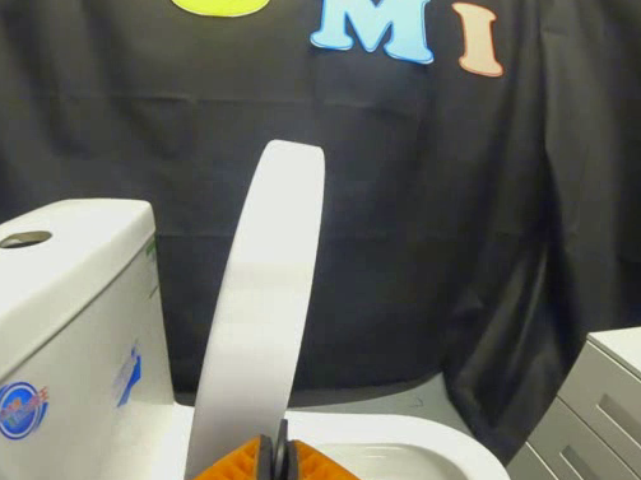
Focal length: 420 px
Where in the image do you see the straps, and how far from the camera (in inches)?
I can't tell, because I don't see any straps.
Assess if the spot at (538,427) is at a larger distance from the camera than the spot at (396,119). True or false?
false
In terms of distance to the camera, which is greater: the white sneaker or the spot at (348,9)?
No white sneaker in view, so I can't say.
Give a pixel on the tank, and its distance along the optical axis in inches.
(19,303), 6.8 in
